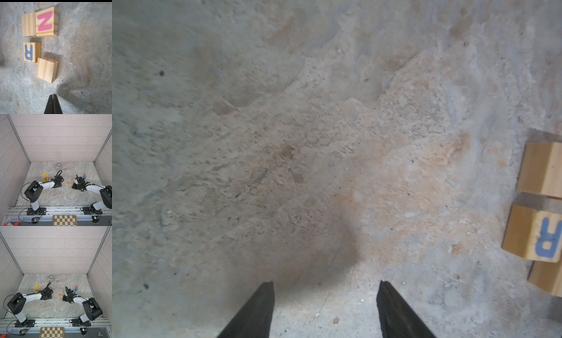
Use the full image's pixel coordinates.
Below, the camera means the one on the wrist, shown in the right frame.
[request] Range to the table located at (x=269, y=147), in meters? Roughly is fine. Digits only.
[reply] 0.10
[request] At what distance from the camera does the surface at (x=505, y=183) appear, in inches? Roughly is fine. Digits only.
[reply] 5
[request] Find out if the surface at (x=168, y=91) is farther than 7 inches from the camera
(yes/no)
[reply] No.
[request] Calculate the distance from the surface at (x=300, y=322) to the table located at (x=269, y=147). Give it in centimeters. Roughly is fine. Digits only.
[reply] 9
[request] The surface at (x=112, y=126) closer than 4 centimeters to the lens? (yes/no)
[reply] No.
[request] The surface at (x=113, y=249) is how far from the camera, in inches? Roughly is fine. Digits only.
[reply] 3
